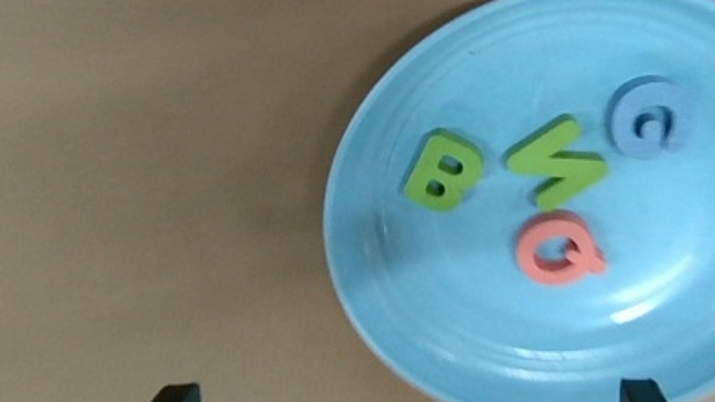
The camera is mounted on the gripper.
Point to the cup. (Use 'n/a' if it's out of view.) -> n/a
